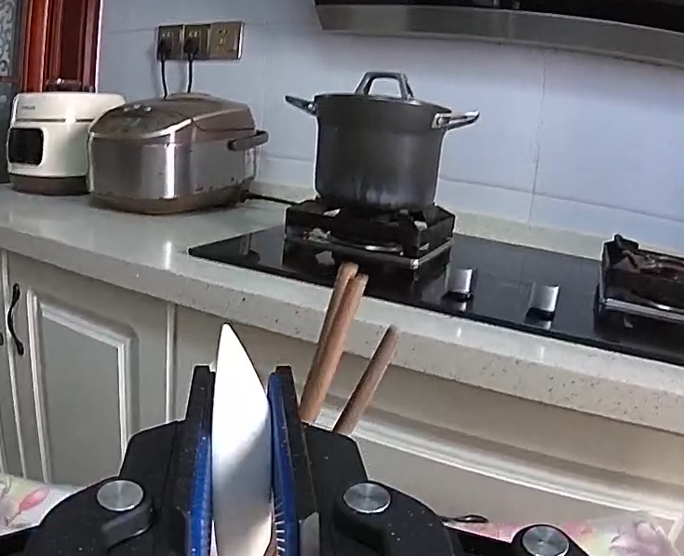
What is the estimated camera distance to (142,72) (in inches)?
53.70

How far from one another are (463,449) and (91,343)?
1.804 feet

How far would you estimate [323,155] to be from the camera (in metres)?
0.842

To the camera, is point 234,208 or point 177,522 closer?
point 177,522

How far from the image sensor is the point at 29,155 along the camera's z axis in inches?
41.84

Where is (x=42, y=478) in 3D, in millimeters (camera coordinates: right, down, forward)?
(-561, 399, 954)

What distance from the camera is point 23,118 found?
1.054 m

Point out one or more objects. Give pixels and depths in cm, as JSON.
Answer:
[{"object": "pale spoon", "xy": [241, 468], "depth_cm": 10.6}]

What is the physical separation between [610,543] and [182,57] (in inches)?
52.32

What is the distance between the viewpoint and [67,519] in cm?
6.8

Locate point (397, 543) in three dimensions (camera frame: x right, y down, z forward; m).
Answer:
(0.009, 0.037, 0.074)

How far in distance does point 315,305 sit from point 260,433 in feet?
1.649

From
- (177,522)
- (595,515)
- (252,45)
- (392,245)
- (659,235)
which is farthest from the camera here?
(252,45)

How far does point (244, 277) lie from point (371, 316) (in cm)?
17.4

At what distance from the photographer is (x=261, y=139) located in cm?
113.5

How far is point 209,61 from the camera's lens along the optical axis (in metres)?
1.274

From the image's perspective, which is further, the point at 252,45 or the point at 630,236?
the point at 252,45

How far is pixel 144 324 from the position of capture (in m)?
0.737
